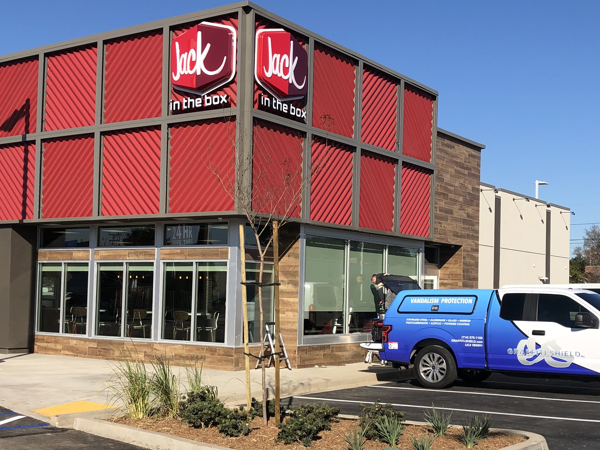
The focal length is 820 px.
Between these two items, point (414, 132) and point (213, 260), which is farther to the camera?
point (414, 132)

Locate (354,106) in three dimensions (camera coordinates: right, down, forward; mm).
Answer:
(1401, -3022, 21040)

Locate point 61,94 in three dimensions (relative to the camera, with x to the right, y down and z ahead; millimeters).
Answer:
(-5933, -3243, 20848)

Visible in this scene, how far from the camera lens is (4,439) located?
10240mm

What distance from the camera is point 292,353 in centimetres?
1879

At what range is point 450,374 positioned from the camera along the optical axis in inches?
617

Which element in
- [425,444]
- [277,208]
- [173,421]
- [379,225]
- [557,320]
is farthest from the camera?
[379,225]

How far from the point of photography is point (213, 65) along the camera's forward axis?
18.0 m

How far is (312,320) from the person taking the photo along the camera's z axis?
1939 centimetres

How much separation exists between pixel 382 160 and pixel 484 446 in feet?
44.5

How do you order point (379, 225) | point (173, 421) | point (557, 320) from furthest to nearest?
1. point (379, 225)
2. point (557, 320)
3. point (173, 421)

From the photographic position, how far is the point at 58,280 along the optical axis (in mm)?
21288

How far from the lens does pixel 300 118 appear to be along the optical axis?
19.1 m

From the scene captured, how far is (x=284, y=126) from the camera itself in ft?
60.9

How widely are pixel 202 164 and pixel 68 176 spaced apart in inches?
171

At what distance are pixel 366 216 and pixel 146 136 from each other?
19.5 feet

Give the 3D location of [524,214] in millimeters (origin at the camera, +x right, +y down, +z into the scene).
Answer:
(8840, -432, 32033)

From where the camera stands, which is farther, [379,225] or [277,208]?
[379,225]

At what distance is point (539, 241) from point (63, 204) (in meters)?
20.4

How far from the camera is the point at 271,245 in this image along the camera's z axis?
60.9 feet

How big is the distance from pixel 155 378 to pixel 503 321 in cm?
695

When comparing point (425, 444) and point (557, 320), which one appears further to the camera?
point (557, 320)

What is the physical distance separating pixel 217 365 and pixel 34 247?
273 inches
